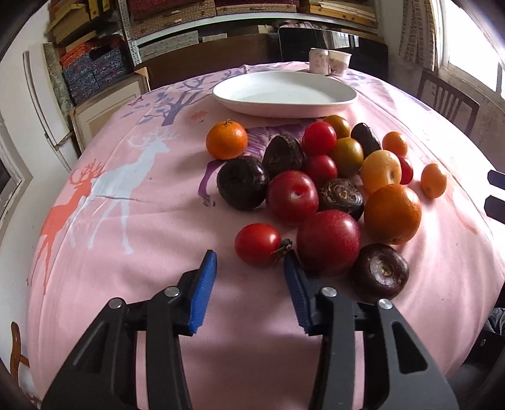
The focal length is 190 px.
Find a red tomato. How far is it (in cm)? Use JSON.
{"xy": [319, 137], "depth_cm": 15.3}
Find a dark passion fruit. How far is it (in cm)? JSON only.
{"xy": [242, 178], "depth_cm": 14.7}
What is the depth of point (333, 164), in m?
0.153
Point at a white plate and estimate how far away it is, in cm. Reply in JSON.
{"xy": [274, 94], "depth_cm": 32.5}
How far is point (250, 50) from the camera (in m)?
0.944
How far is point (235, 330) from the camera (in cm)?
9.9
